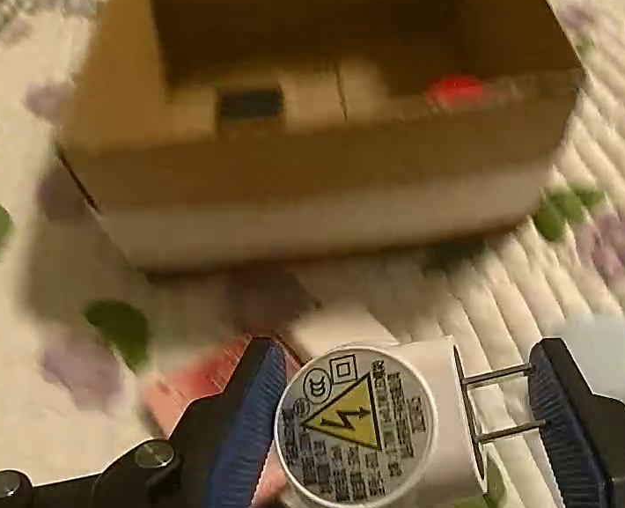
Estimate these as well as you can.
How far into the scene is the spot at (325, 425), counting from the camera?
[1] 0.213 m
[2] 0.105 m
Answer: 2
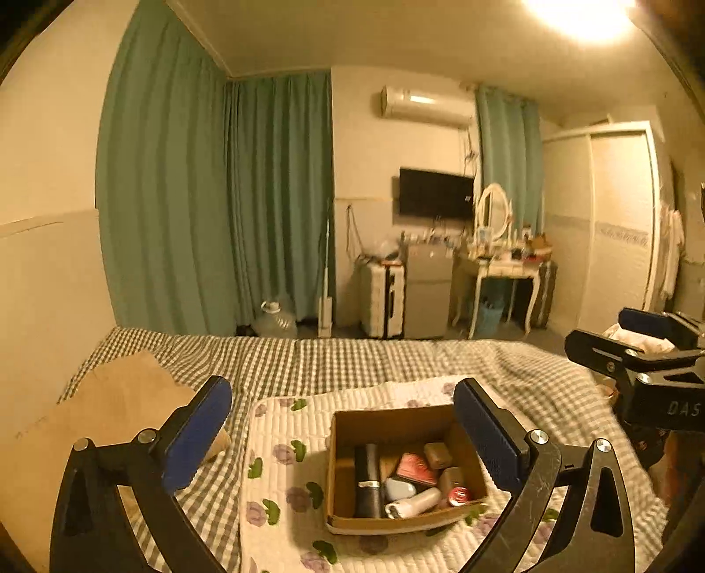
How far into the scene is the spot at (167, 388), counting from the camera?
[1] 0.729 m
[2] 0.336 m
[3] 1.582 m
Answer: 2
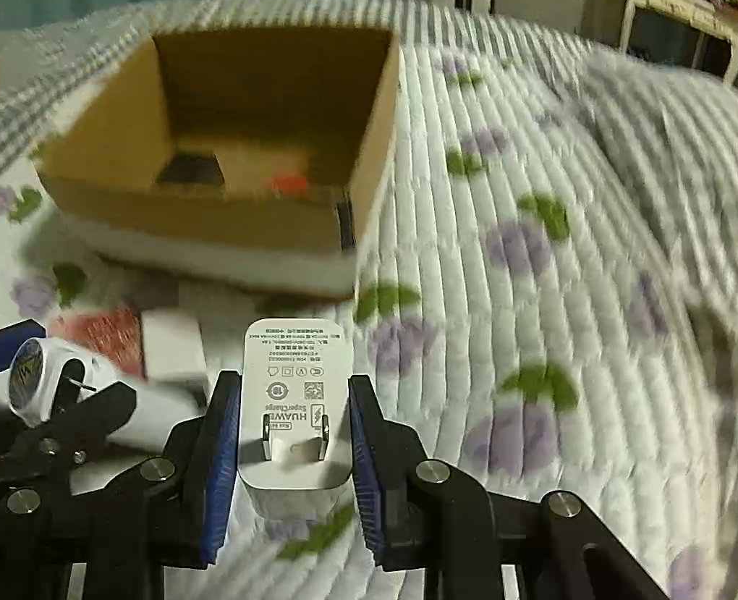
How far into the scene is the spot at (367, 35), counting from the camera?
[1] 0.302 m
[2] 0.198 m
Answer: 1
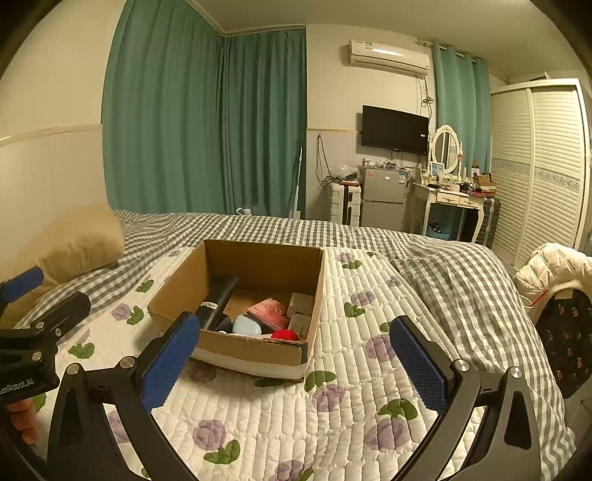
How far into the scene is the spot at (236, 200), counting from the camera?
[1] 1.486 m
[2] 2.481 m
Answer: 2
